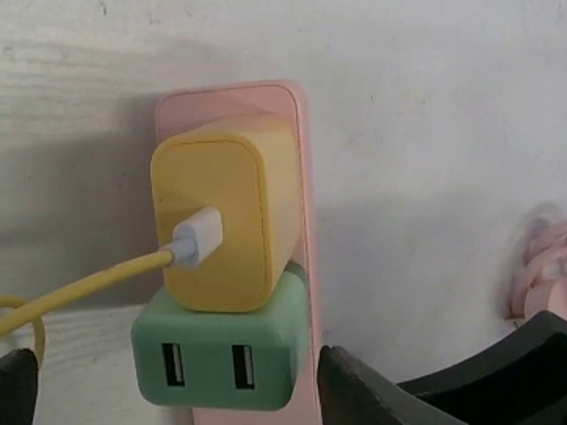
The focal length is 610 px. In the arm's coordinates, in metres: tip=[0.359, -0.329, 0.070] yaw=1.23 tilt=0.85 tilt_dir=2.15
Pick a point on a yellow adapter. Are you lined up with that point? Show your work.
Yellow adapter: pixel (235, 163)
Spot straight below the gripper: (178, 355)
Offset right in the image ≈ 0.009 m
Offset up in the image ≈ 0.047 m
Image right, in the arm's axes = (cos(yaw), sin(yaw)) = (cos(1.23), sin(1.23)) = (0.334, 0.942)
Image up, in the arm's axes = (-sin(yaw), cos(yaw)) = (-0.942, 0.334)
Move = offset right · image right + offset up · image up = 0.009 · (0.334, 0.942) + 0.047 · (-0.942, 0.334) = (-0.041, 0.024) m
Goal = tip + move = (0.359, -0.329) + (-0.041, 0.024) = (0.318, -0.305) m
Length of the move = √((-0.041)² + 0.024²) = 0.048 m
Lined up (within 0.02 m)? 0.048 ≥ 0.02, so no
